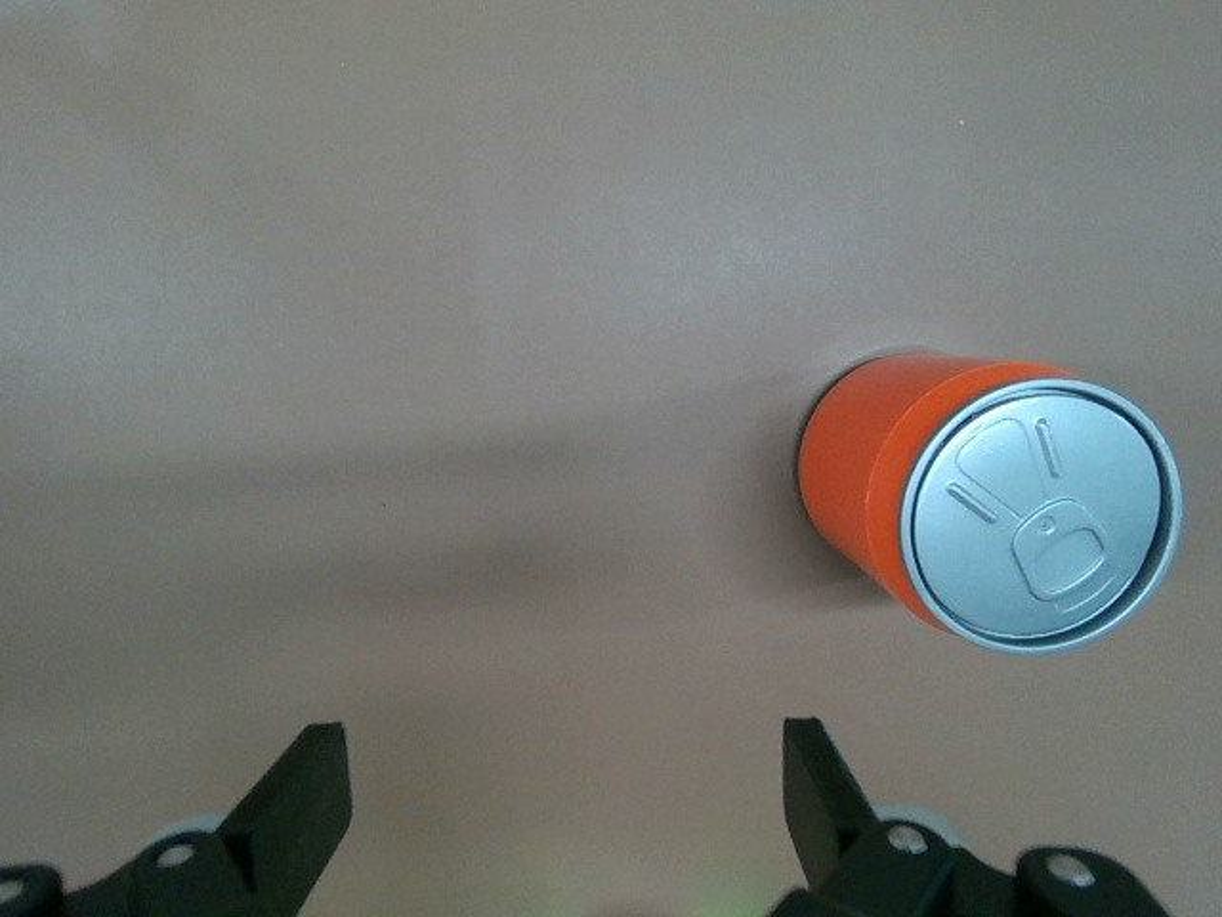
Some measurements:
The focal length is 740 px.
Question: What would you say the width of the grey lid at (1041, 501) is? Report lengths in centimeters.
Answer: around 16.4 centimeters

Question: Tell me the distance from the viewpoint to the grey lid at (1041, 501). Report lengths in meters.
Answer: around 0.429 meters

